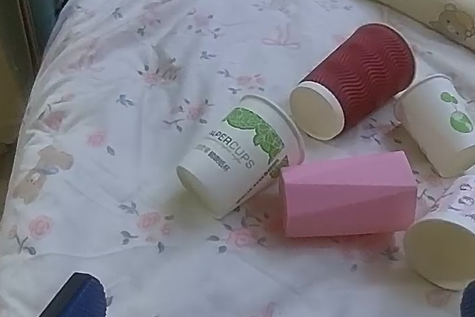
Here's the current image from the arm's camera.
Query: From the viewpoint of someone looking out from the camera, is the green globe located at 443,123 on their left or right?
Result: right
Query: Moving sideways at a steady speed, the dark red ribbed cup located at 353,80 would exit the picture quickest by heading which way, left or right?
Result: right
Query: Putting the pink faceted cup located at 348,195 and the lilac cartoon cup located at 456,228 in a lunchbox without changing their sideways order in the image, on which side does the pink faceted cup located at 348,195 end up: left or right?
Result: left
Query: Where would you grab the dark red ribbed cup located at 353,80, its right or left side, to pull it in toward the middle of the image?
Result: left
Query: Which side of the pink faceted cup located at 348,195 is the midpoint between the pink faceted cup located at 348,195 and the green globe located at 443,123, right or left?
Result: right
